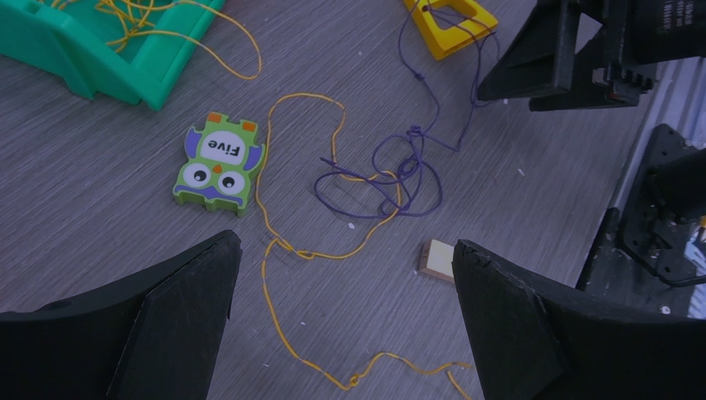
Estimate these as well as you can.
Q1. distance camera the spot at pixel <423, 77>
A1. 359 millimetres

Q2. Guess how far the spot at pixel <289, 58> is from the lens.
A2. 320 millimetres

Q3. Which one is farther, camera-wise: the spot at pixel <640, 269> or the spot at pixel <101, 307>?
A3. the spot at pixel <640, 269>

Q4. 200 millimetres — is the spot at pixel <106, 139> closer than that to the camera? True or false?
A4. false

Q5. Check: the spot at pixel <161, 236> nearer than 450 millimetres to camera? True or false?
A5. true

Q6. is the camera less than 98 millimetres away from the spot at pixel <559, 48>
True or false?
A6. false

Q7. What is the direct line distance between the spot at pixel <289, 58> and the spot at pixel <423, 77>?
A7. 133 millimetres

